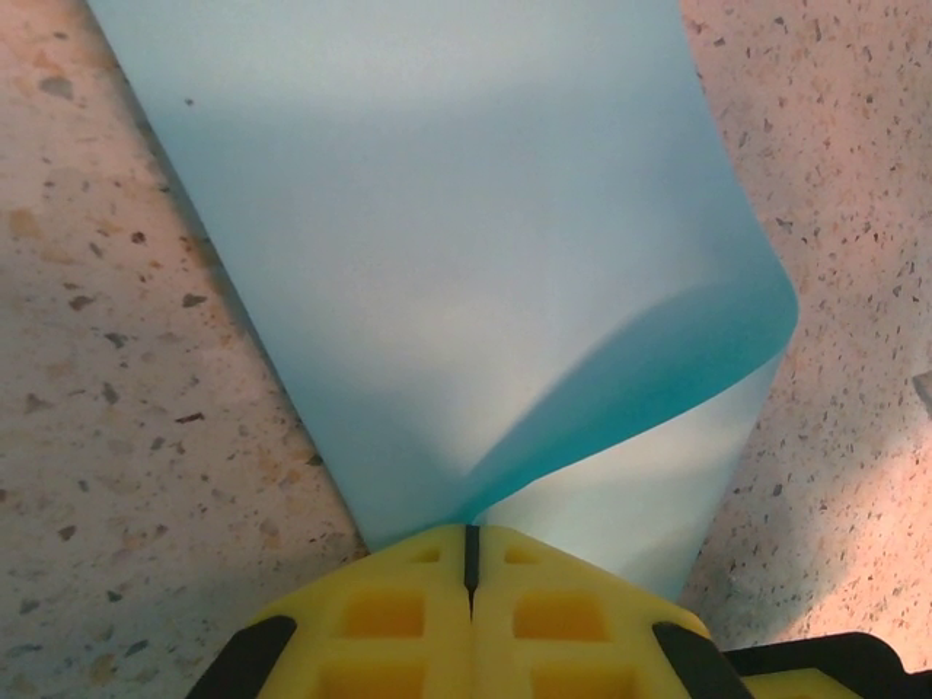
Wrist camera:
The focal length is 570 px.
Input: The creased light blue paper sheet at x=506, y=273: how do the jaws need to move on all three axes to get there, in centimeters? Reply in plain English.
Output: Using the gripper's own axes, the move from the fingertips to the creased light blue paper sheet is 0.5 cm to the right, 4.1 cm up and 2.3 cm forward.
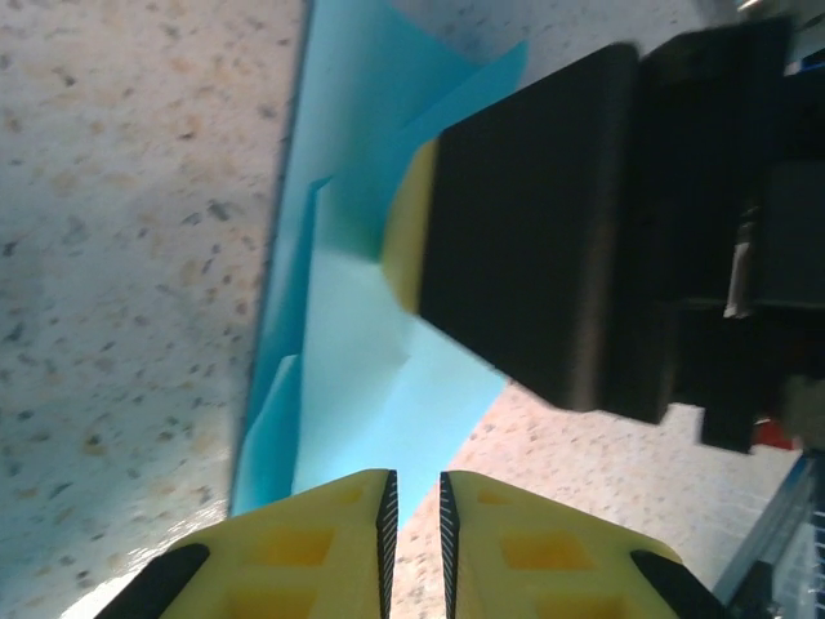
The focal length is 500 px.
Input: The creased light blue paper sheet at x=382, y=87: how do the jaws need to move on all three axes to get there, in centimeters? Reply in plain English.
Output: Using the gripper's own axes, the move from the fingertips to the creased light blue paper sheet at x=382, y=87 is 1.1 cm to the left, 6.5 cm up and 8.2 cm forward.
